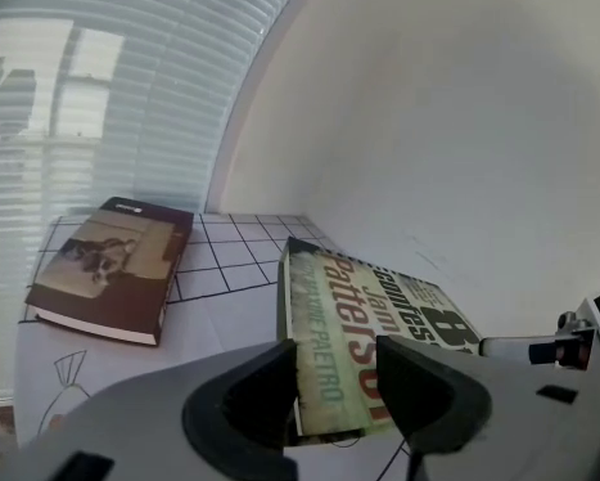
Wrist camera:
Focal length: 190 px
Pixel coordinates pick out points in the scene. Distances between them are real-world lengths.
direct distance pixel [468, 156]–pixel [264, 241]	45.8 cm.
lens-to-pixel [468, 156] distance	27.9 cm.
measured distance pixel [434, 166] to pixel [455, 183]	5.7 cm.
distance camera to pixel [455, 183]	30.2 cm.
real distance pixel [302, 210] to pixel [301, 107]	28.3 cm.
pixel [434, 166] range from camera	33.1 cm.
